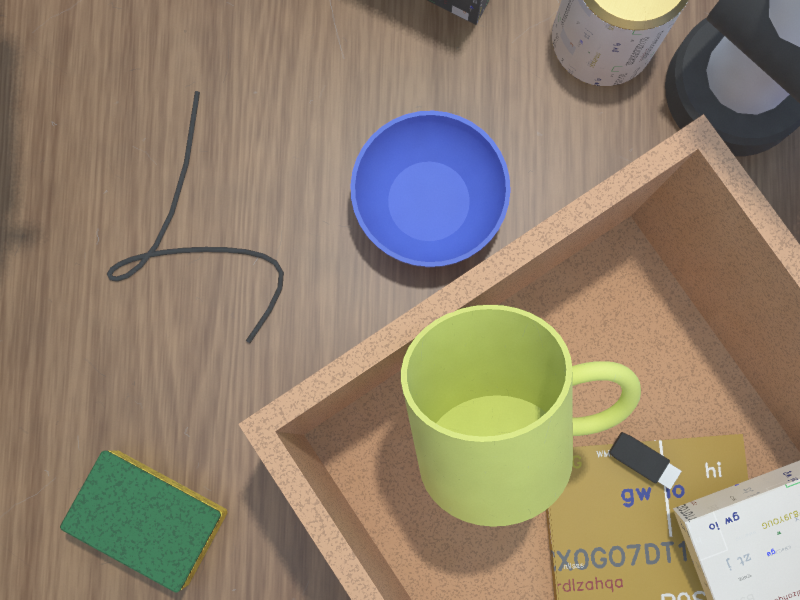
Depth reading at the bowl located at (430, 188) in m?
=> 0.732 m
For this image, determine the depth of the sponge located at (143, 519). Use m.
=> 0.672 m
the depth at the plug located at (644, 460) in m?
=> 0.682 m
Depth of the mug located at (496, 395) from the viewer in m?
=> 0.609 m
